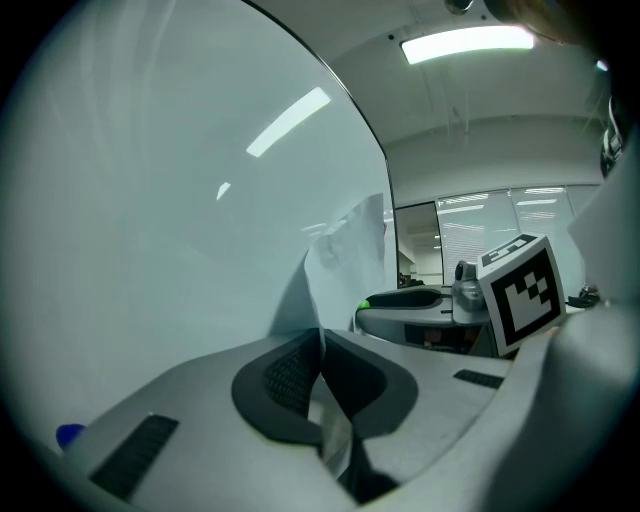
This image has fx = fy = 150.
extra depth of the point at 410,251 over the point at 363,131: 2.2 metres.
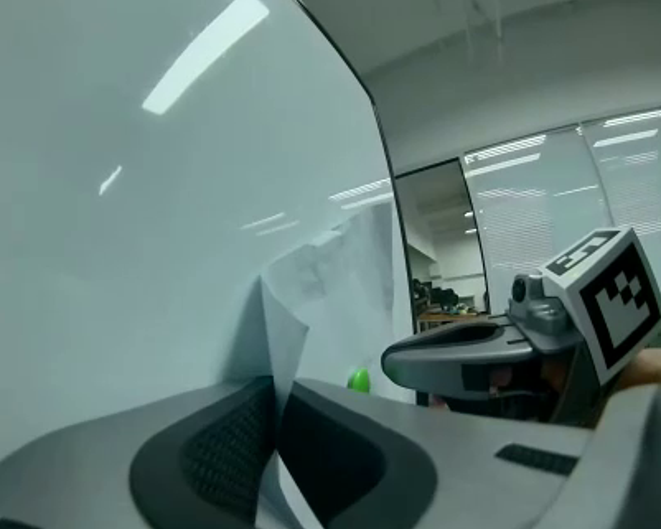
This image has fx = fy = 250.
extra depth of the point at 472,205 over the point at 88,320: 2.1 metres.
